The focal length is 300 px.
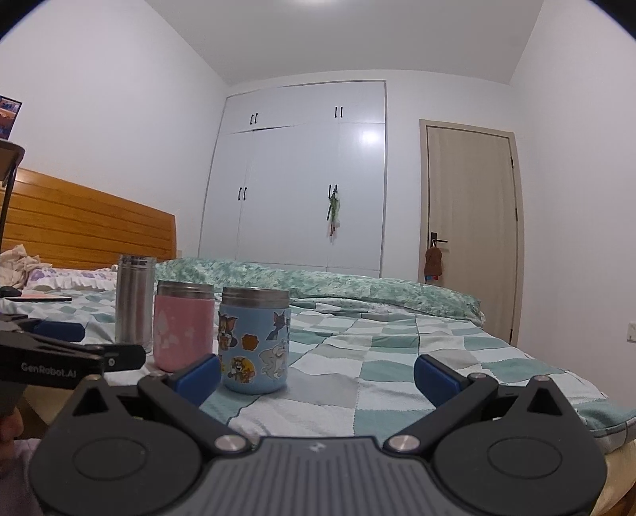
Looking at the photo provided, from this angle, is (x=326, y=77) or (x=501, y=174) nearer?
(x=501, y=174)

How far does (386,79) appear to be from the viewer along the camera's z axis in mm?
2275

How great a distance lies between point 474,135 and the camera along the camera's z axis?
2092mm

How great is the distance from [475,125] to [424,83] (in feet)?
2.09

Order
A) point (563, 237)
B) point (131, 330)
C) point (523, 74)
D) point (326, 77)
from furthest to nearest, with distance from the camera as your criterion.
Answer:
point (326, 77) → point (523, 74) → point (563, 237) → point (131, 330)

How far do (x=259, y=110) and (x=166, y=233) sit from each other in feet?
5.11

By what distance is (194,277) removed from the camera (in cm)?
136.2

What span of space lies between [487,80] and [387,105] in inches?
45.44

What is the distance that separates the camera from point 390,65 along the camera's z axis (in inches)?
86.93

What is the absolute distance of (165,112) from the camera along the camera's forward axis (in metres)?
1.91

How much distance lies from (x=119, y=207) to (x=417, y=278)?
2.23 m

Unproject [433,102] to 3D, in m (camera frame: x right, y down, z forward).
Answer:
(1.033, -1.683, 2.176)

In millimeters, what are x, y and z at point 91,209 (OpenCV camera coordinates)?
(-1390, -465, 1357)

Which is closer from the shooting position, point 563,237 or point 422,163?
point 563,237

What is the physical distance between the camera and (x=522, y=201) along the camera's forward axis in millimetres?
1999

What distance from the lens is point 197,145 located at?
2.40 meters

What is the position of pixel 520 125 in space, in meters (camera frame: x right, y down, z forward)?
(1.805, -1.451, 1.906)

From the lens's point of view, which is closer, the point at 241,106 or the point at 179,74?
the point at 179,74

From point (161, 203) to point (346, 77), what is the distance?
2087 millimetres

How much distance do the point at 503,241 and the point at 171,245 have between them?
2.68m

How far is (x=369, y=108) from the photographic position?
230.8 centimetres

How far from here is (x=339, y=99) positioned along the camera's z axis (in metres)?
2.37

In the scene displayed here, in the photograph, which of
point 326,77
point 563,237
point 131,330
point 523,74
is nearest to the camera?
point 131,330
